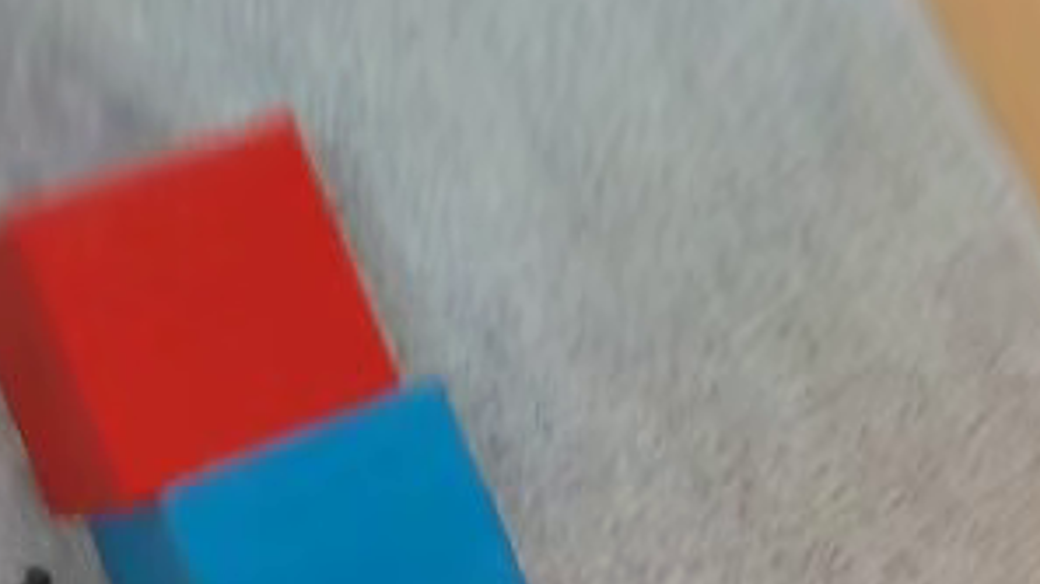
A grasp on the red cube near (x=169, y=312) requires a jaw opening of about 5.0 centimetres.
